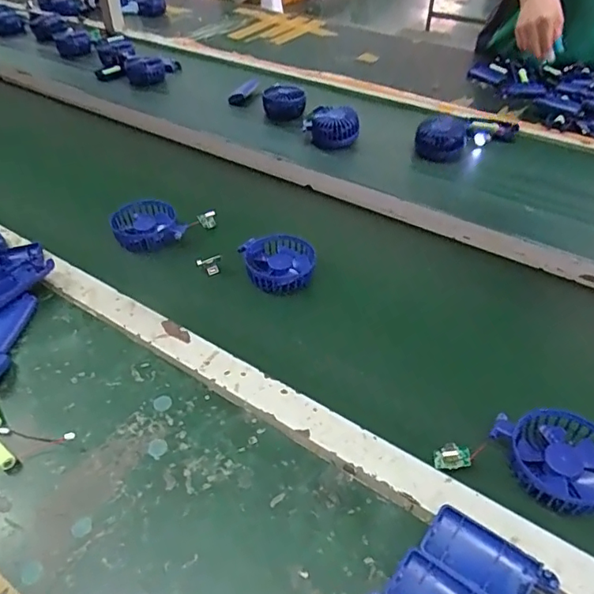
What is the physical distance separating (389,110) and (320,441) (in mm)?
804

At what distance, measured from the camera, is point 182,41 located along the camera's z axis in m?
1.354

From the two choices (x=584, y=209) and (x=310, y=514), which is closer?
(x=310, y=514)

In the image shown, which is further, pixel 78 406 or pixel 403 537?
pixel 78 406

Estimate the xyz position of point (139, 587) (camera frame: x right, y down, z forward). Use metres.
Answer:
(-0.122, 0.224, 0.395)

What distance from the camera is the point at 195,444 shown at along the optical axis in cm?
48.4

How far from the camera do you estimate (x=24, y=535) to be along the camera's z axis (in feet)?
1.398

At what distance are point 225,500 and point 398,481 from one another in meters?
0.151

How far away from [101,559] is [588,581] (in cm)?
38.0

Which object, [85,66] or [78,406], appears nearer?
[78,406]

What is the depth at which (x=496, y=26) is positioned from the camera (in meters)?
1.231

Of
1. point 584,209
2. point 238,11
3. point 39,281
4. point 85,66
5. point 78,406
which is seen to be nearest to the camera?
point 78,406

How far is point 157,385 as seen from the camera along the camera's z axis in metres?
0.535

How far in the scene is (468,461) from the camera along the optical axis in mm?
456

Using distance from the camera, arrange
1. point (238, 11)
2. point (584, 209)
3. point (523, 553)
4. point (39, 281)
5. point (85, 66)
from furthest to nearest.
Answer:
1. point (238, 11)
2. point (85, 66)
3. point (584, 209)
4. point (39, 281)
5. point (523, 553)

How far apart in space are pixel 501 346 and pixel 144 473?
43.9 centimetres

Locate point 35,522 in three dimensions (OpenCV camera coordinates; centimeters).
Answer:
(-22.1, 19.1, 43.4)

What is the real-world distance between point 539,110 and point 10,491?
110.5 centimetres

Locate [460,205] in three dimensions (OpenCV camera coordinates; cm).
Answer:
(30.2, -16.9, 95.0)

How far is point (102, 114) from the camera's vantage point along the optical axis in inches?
42.20

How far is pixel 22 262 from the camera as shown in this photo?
0.646 metres

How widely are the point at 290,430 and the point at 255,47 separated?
1.294m

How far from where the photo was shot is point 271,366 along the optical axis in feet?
1.982
